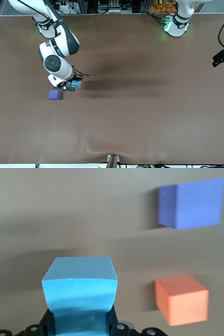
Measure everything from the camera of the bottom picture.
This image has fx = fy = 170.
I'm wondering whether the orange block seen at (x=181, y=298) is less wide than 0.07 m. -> no
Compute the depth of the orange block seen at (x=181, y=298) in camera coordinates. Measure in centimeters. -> about 26.8 cm
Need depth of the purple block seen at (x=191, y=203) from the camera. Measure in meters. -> about 0.218 m
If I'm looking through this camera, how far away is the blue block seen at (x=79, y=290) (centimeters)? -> about 13.2 cm
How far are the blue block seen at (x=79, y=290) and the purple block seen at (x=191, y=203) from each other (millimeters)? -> about 188 mm
